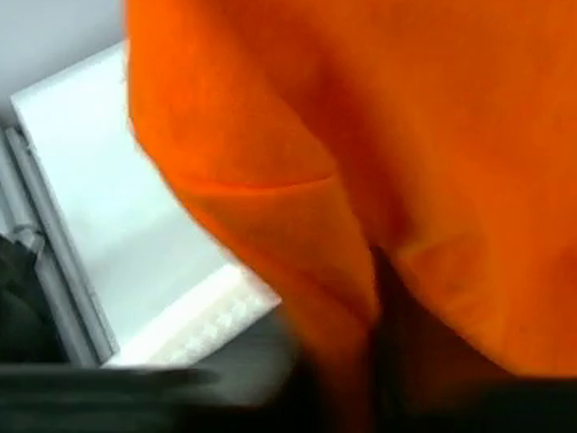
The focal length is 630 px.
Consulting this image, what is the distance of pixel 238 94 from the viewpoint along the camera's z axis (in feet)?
0.303

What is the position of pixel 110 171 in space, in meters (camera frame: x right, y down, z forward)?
(-0.159, -0.041, 0.586)

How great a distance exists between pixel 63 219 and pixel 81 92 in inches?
6.32

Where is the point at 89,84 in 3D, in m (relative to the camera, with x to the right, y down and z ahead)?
(-0.204, -0.136, 0.667)

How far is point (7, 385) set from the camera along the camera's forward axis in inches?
1.46

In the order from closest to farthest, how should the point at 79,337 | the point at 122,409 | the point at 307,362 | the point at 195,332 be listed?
the point at 122,409 < the point at 307,362 < the point at 195,332 < the point at 79,337

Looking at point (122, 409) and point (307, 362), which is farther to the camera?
point (307, 362)

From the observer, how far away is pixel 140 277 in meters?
0.511

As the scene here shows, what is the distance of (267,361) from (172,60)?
0.045 metres

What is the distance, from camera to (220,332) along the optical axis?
40.4cm

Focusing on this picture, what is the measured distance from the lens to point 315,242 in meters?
0.094

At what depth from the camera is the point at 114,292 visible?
20.01 inches

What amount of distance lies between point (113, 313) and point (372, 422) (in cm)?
43.0

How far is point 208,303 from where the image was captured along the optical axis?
1.264ft

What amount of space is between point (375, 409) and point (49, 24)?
660 mm

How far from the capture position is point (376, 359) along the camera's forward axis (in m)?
0.093

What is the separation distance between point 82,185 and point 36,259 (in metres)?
0.078

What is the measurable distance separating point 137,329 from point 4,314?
0.297 feet

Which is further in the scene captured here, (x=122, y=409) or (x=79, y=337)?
(x=79, y=337)

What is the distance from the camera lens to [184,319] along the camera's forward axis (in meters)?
0.381

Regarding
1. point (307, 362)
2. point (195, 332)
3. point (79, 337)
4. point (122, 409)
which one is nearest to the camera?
point (122, 409)

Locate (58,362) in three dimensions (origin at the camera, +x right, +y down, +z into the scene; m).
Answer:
(-0.165, 0.106, 0.482)
